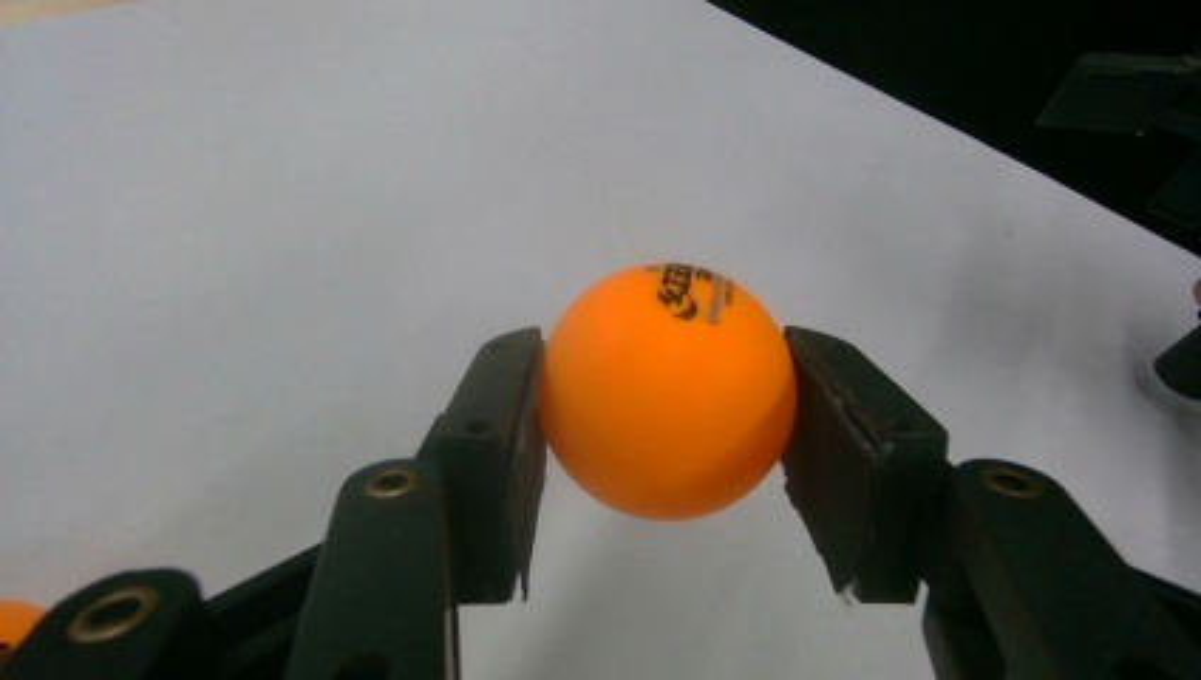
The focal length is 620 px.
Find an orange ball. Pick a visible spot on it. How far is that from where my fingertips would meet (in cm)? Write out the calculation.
Where the fingertips would meet: at (653, 380), depth ~ 11.4 cm
Orange ball: at (669, 381), depth ~ 7.0 cm
Forward = object depth - fingertip depth = 7.0 - 11.4 = -4.4 cm
Right of the fingertips ~ -0.2 cm
Down from the fingertips ~ -0.3 cm
Total distance = sqrt(forward**2 + right**2 + down**2) = sqrt((-4.4)**2 + (-0.2)**2 + (-0.3)**2) = 4.4 cm
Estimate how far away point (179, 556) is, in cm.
14.9
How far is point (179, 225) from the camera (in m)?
0.209
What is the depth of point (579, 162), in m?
0.281
